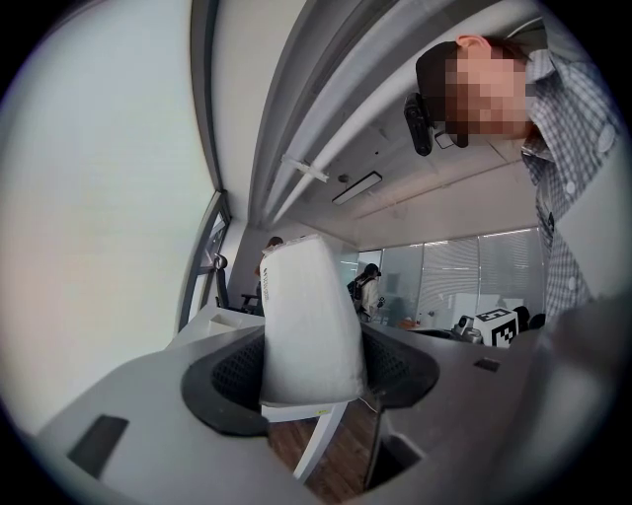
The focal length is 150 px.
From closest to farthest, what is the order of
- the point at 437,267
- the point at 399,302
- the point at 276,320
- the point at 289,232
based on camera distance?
the point at 276,320, the point at 437,267, the point at 399,302, the point at 289,232

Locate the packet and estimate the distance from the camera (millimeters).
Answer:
(304,325), 72 millimeters

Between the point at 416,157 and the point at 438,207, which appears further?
the point at 438,207

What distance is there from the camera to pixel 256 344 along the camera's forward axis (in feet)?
0.232

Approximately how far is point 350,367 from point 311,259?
0.063 m

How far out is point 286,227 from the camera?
3.717 meters

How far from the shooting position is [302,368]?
0.207 feet

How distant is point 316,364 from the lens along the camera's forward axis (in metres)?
0.063

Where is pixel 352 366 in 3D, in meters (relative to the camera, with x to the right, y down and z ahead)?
(0.019, 0.056, 0.062)

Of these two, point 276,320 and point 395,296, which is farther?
point 395,296

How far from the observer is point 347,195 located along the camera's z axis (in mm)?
2722

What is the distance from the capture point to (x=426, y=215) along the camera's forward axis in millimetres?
2748

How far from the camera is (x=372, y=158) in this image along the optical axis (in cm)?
235.1

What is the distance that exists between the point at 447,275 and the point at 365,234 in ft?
8.543

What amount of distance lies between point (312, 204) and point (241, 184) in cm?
300.5

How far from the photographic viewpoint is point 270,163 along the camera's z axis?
1.230m

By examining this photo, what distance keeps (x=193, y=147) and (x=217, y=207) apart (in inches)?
29.96

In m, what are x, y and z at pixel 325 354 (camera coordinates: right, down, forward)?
(0.006, 0.050, 0.065)
